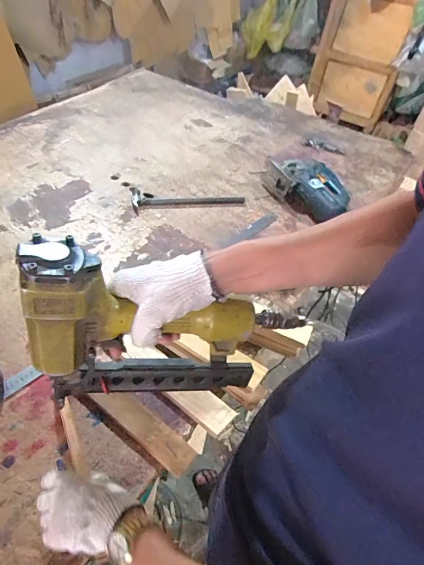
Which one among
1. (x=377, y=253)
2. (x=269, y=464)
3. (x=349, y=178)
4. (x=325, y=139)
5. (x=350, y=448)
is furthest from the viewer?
(x=325, y=139)

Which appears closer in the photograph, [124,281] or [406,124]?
[124,281]

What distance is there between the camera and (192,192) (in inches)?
41.83

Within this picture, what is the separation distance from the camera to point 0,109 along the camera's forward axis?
1.761 meters

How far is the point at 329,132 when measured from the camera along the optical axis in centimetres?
136.2

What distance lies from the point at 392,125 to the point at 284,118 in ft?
4.838

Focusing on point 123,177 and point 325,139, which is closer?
point 123,177

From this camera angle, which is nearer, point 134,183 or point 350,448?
point 350,448

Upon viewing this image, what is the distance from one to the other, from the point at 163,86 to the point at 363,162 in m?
0.723

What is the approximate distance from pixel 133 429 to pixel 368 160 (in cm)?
106.8

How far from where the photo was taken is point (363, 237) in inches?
16.45

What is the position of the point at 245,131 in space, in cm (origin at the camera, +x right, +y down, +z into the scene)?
(8.8, -44.5, 129.7)

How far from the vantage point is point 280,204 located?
1.061m

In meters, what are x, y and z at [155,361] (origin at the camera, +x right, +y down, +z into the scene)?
(-0.077, 0.107, 0.491)

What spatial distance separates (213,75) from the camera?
2.436 m

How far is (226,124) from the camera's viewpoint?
52.20 inches

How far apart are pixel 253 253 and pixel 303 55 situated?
8.060 ft

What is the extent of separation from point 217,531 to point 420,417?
0.323 metres

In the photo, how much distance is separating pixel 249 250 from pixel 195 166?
31.46 inches

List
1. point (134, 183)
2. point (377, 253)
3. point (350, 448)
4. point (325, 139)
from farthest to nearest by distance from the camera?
1. point (325, 139)
2. point (134, 183)
3. point (377, 253)
4. point (350, 448)

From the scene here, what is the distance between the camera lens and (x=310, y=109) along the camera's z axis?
2286mm

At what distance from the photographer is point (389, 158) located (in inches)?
51.08

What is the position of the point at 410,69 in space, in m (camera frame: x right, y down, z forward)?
(0.983, -1.043, 2.316)
